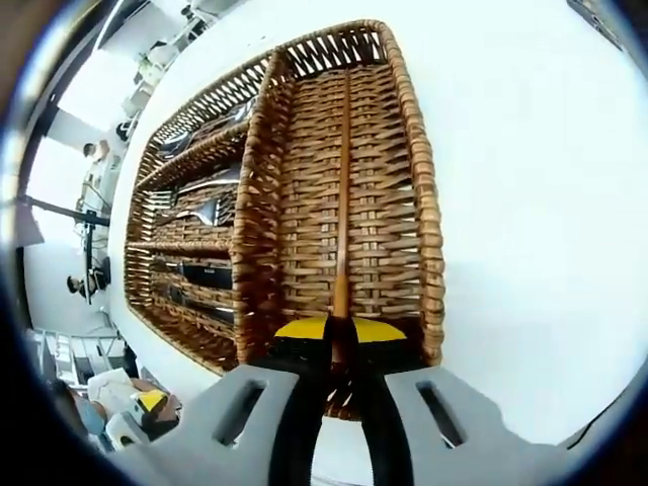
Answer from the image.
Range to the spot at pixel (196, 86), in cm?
29.5 centimeters
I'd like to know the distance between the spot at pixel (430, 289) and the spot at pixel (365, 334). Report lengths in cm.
4.0 centimeters
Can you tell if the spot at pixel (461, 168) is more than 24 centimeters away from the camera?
No
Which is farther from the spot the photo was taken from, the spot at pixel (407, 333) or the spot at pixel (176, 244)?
The spot at pixel (176, 244)
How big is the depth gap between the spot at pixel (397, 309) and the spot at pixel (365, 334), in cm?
2.3 centimeters
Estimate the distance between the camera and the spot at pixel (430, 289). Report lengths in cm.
6.7 centimeters
